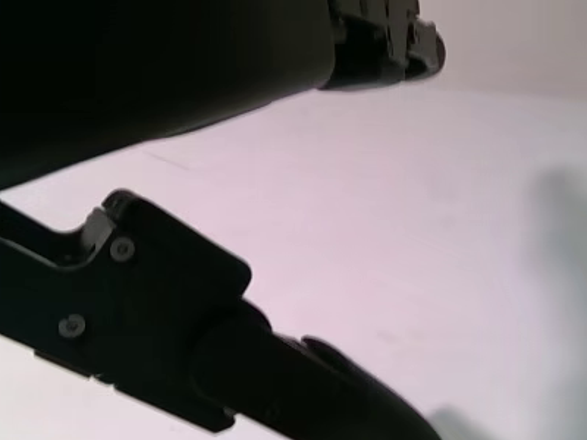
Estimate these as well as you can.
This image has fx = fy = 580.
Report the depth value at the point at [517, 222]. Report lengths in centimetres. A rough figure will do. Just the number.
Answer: 42
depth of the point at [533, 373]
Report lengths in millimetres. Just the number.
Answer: 324
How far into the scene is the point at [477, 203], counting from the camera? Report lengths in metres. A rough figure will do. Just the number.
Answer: 0.44
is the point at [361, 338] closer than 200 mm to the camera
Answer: no
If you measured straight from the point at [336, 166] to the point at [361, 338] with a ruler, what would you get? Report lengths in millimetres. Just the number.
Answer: 170
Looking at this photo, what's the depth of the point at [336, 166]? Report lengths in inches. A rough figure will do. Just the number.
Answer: 19
